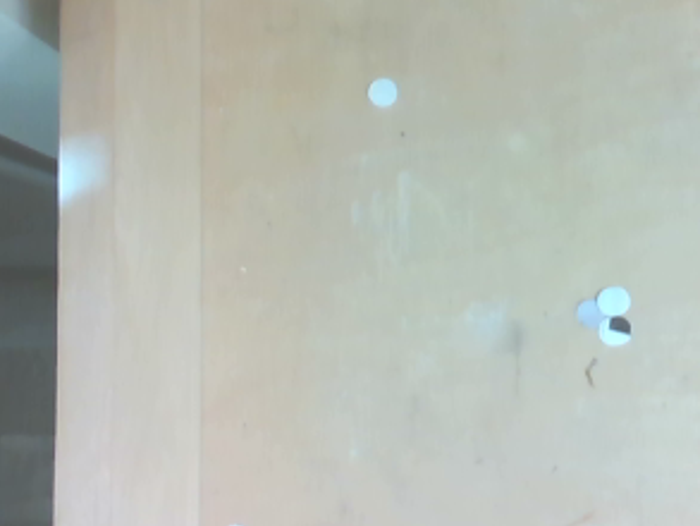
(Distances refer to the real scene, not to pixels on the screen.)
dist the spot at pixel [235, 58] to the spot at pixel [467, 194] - 7.3 centimeters
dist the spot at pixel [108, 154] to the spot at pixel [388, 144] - 10.5 centimeters
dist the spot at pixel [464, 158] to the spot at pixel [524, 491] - 9.1 centimeters
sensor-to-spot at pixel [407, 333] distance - 39.1 centimeters
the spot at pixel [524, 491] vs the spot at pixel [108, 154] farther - the spot at pixel [524, 491]
